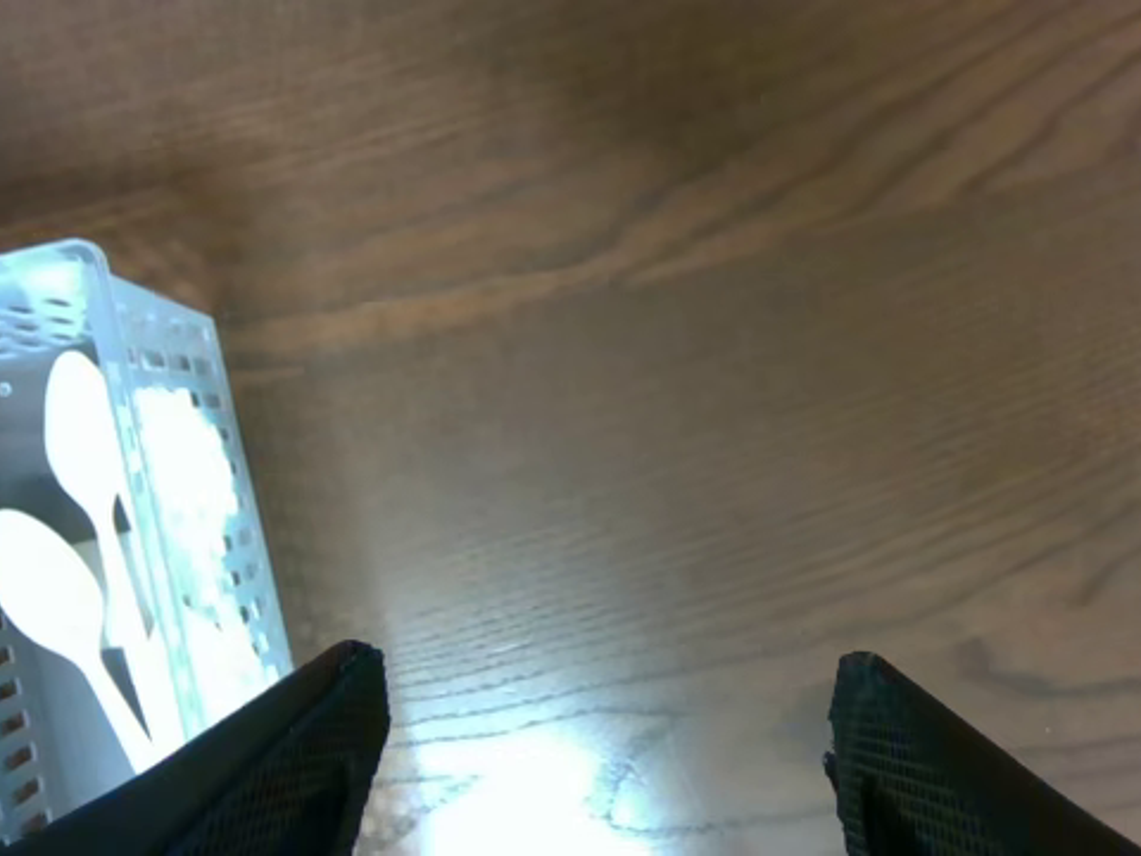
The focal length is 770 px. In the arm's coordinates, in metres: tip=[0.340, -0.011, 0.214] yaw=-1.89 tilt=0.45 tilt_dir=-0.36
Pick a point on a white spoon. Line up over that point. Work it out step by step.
White spoon: at (43, 583)
Where the gripper would land: (593, 521)
Offset right in the picture: about -0.214 m
Offset up in the picture: about -0.024 m
Picture right, in the arm's axes = (cos(yaw), sin(yaw)) = (cos(-1.89), sin(-1.89)) = (-0.314, -0.949)
Picture up, in the arm's axes = (-sin(yaw), cos(yaw)) = (0.949, -0.314)
Move = offset right * picture right + offset up * picture up = -0.214 * (-0.314, -0.949) + (-0.024) * (0.949, -0.314) = (0.044, 0.211) m
Goal = tip + move = (0.340, -0.011) + (0.044, 0.211) = (0.384, 0.200) m
Length of the move = sqrt(0.044^2 + 0.211^2) = 0.216 m
Lined up to begin with (within 0.02 m)? 0.216 >= 0.02, so no
